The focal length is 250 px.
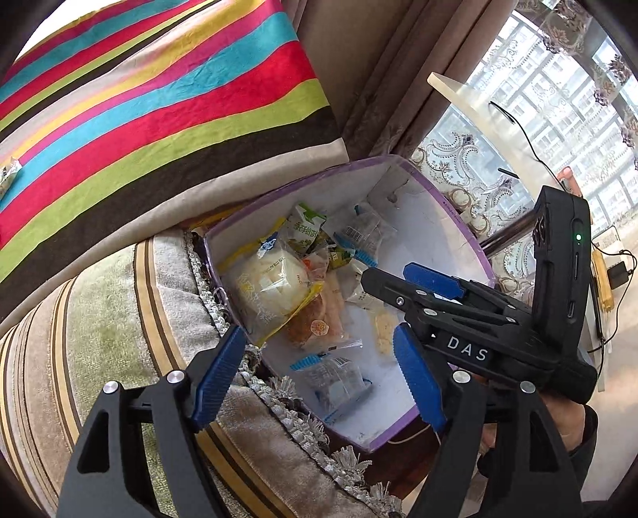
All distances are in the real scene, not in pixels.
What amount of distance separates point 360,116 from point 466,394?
39.15 inches

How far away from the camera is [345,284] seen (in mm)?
332

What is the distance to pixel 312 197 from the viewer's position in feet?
0.966

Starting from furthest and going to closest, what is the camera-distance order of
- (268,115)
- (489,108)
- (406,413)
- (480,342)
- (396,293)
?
(489,108) → (268,115) → (406,413) → (396,293) → (480,342)

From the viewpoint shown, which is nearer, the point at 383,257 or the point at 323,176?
the point at 323,176

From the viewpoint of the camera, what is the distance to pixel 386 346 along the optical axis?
0.297 meters

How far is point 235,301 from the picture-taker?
0.756ft

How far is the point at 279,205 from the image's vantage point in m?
0.256

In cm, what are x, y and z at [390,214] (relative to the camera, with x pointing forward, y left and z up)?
(41.1, -12.4, 8.7)

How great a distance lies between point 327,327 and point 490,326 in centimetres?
17.8

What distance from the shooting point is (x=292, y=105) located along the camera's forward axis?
251 millimetres

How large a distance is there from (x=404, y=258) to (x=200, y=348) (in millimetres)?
360

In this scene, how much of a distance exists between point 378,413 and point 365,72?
3.210 feet

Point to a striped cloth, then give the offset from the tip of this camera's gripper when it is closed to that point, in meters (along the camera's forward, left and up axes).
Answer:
(160, 99), offset (0.081, 0.207, 0.248)

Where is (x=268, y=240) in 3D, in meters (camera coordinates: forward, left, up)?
(0.242, 0.052, 0.025)

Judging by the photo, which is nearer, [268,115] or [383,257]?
[268,115]

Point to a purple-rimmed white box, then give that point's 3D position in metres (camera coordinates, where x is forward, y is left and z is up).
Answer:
(439, 223), at (0.350, -0.187, 0.065)

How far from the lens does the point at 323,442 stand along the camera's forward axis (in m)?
0.118

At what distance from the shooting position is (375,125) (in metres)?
0.746
